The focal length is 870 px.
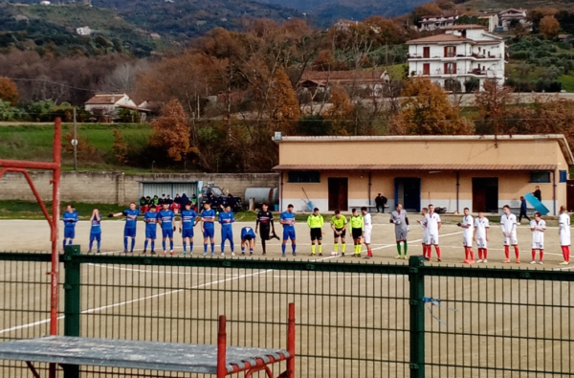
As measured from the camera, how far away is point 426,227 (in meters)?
24.9

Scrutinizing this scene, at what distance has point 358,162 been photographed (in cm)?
4728

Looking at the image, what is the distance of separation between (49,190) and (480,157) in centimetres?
2596

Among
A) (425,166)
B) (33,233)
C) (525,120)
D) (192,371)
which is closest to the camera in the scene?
(192,371)

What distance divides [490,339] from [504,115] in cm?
5768

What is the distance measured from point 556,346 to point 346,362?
336 cm

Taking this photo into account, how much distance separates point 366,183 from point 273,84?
958 inches

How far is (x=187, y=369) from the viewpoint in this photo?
19.0 ft

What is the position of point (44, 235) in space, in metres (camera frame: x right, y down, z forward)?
(-9.05, 1.74, 32.73)

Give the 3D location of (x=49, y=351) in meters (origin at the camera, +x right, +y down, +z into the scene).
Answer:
(-1.70, 1.16, 6.31)

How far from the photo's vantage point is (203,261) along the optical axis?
6802mm

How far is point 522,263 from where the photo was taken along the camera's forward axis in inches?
978

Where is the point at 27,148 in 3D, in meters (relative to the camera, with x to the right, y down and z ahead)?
(-18.71, -2.90, 62.98)

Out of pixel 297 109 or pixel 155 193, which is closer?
pixel 155 193

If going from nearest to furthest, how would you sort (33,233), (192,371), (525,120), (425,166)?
1. (192,371)
2. (33,233)
3. (425,166)
4. (525,120)

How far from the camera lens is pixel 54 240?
283 inches

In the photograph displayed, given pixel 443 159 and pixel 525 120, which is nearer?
pixel 443 159

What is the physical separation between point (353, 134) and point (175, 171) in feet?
44.8

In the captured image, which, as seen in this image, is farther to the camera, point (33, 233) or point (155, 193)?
point (155, 193)

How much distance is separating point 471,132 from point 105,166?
26.3 m

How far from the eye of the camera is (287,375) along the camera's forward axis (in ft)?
20.6

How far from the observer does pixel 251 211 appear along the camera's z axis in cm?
4729

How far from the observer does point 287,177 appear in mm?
48261
